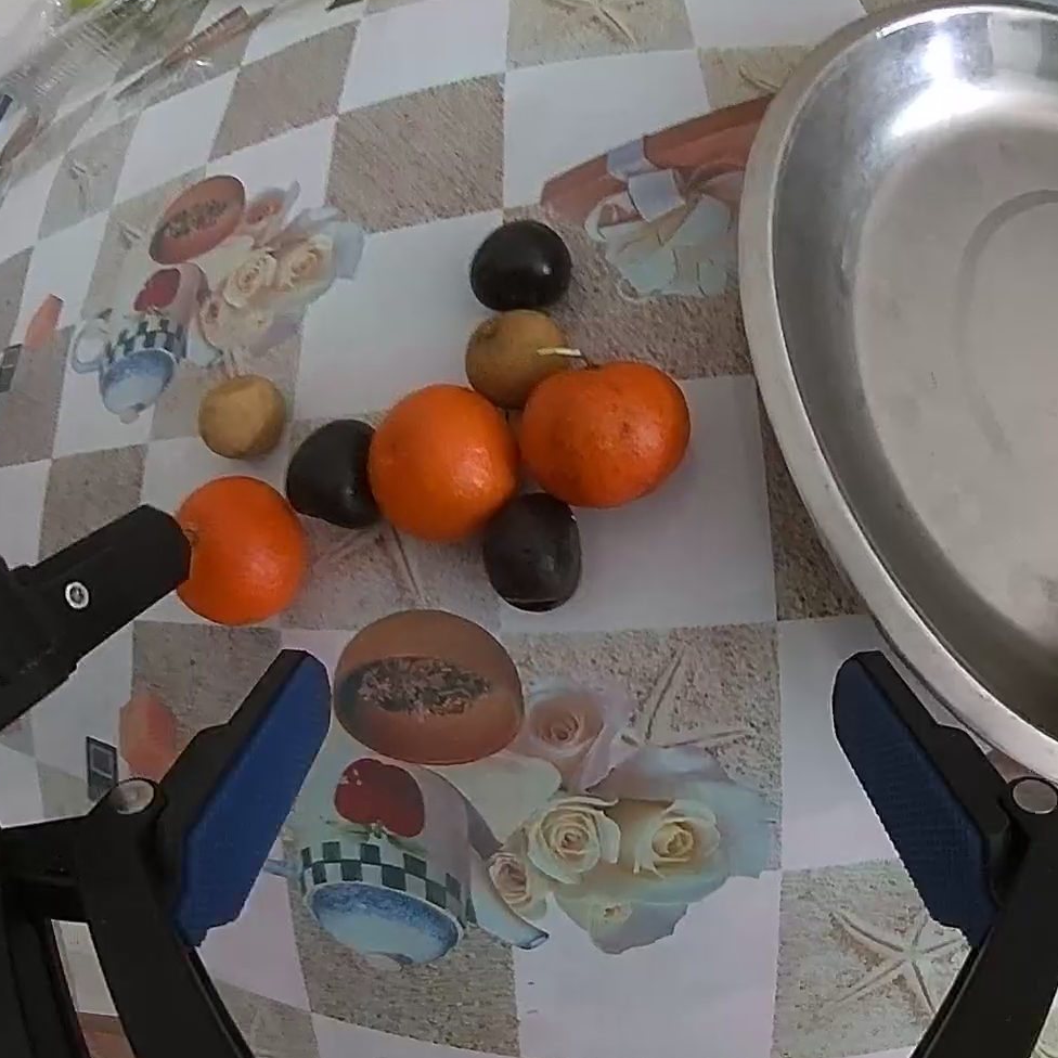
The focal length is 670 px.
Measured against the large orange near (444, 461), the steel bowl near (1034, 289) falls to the right in the image.
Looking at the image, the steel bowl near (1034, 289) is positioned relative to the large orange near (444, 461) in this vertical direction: up.
